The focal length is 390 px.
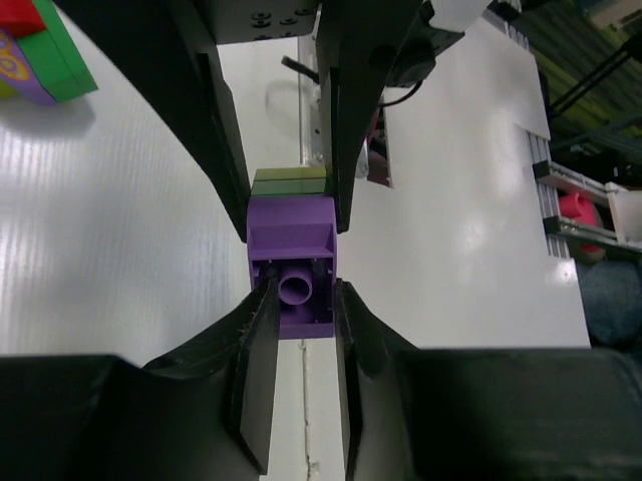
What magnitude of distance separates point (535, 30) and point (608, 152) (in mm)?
1226

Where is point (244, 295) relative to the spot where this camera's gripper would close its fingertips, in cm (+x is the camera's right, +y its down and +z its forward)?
(-6.3, 2.8, 19.2)

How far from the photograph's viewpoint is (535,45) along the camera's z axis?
9.815ft

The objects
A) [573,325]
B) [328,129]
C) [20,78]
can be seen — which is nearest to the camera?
[328,129]

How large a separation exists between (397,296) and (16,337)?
1.115 ft

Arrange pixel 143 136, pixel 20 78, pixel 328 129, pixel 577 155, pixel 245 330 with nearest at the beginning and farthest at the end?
pixel 245 330 → pixel 328 129 → pixel 20 78 → pixel 143 136 → pixel 577 155

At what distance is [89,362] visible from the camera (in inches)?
1.39

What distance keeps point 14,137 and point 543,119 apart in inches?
34.08

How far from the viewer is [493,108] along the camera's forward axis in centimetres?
68.0

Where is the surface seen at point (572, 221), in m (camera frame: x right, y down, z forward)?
(0.452, -0.035, 0.712)

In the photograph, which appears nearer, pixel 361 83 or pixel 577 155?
pixel 361 83

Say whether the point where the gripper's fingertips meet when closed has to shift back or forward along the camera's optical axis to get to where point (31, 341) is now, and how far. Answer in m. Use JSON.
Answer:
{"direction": "forward", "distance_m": 0.100}

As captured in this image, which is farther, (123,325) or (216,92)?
(123,325)

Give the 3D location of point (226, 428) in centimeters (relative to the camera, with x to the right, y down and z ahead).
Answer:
(-1.7, 3.3, 6.9)

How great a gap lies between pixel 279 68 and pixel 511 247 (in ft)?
1.43

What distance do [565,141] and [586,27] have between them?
2.10 m

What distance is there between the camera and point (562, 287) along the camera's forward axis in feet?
2.24

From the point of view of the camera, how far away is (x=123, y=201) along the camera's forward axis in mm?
300

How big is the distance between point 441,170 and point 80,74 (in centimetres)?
43.6

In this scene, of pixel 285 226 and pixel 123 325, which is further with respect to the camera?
pixel 123 325

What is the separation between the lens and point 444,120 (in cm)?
58.1

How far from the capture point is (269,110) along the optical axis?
40.1cm

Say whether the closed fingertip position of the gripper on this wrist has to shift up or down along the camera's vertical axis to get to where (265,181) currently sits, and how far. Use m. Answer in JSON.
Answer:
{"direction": "up", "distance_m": 0.043}

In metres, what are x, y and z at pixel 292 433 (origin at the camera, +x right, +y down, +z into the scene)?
(-0.028, 0.167, 0.339)

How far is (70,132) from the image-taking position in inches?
11.37

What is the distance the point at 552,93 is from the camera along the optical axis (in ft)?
9.73

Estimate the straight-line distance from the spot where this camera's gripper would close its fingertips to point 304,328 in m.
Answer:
0.02
